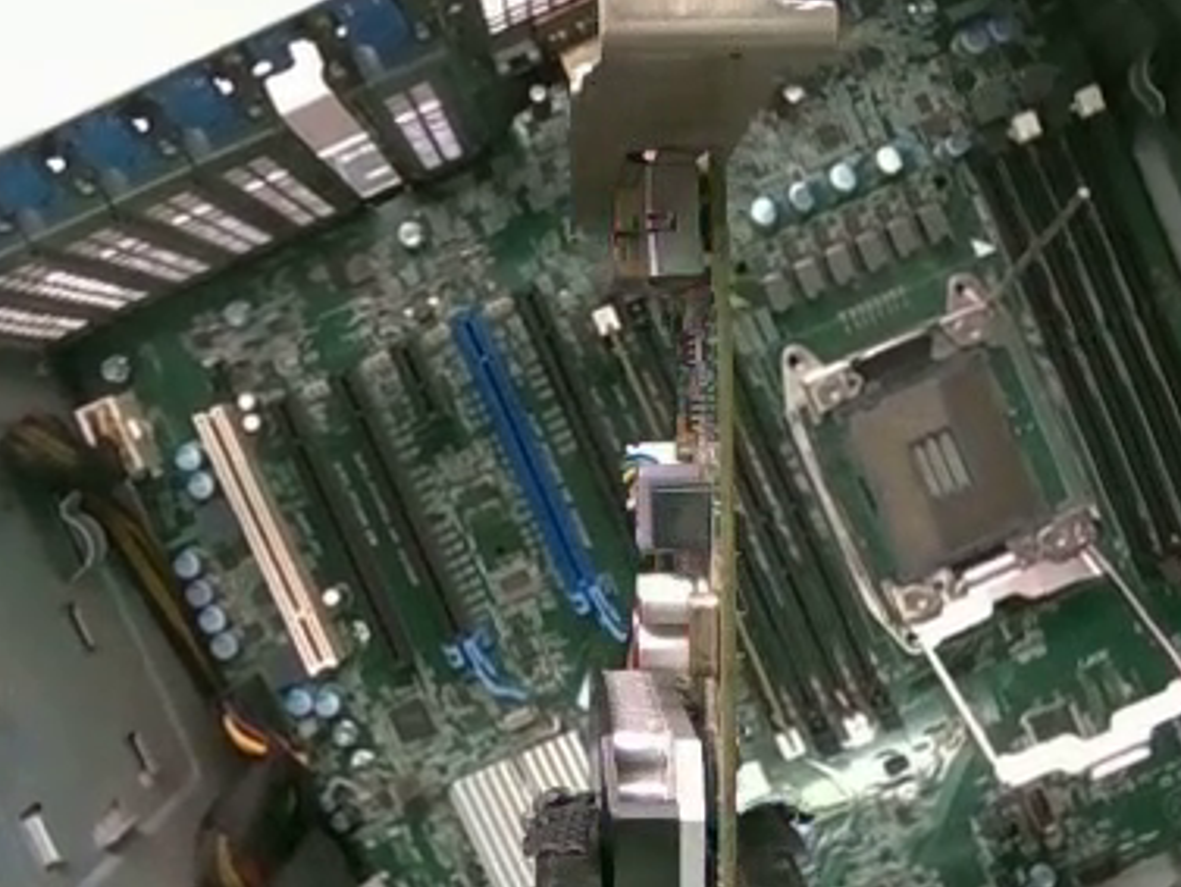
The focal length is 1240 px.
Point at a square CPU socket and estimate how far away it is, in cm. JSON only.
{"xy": [931, 446], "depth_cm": 37.8}
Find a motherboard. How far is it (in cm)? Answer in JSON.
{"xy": [1016, 687], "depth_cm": 38.5}
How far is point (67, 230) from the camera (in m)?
0.272
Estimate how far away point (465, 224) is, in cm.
37.5
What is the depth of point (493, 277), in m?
0.377
